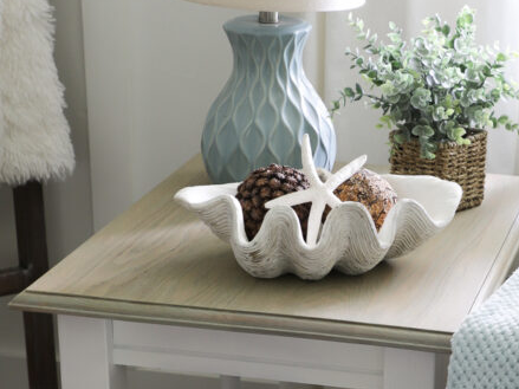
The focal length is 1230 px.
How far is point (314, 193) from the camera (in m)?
1.437
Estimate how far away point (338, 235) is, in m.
1.423
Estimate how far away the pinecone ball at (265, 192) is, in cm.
146.7
